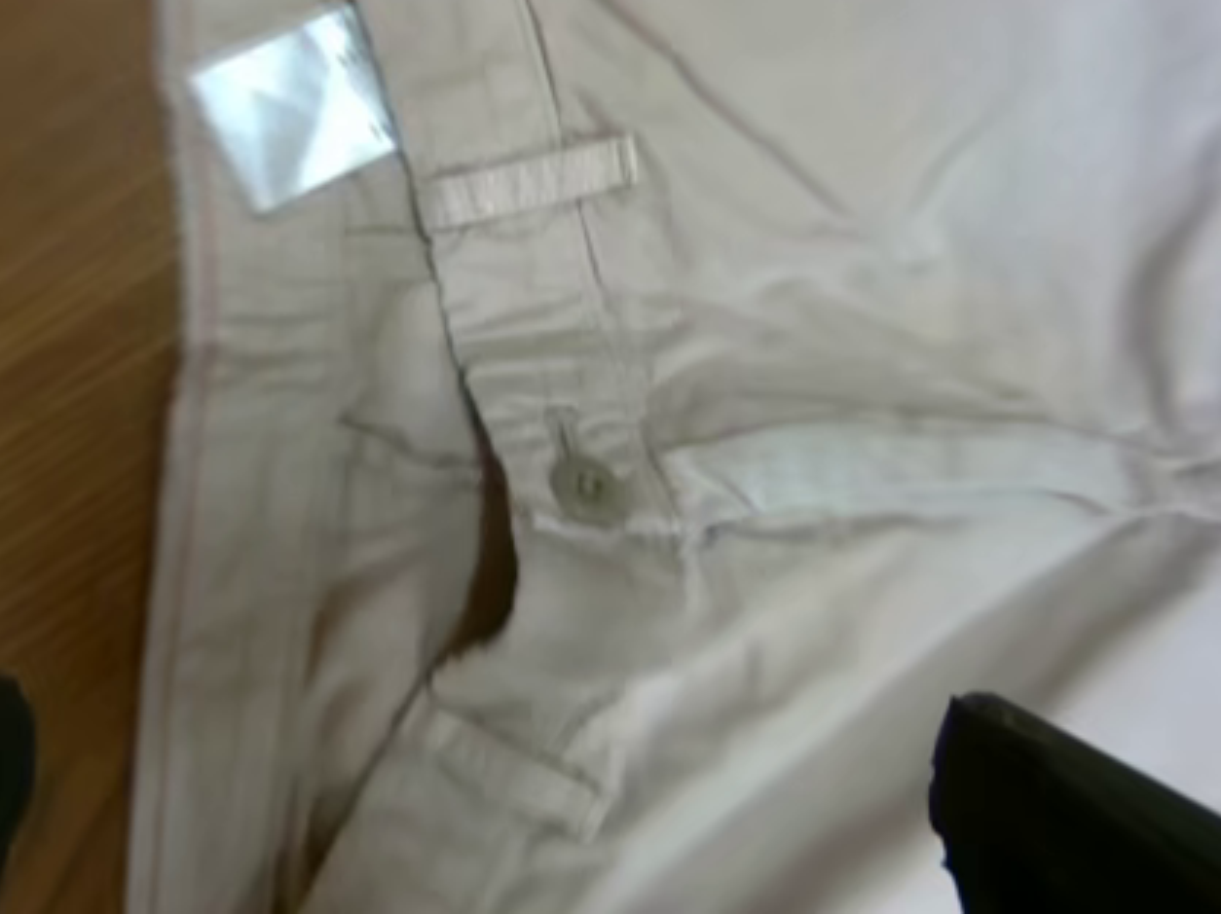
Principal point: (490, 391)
(1) The camera defines the axes x right, y down, z forward. What's the position of the white label relative to it in metres?
Solution: (-0.049, -0.073, 0.240)
(2) x, y, z in metres of the button relative to the camera (x right, y down, z forward)?
Solution: (0.024, 0.024, 0.252)
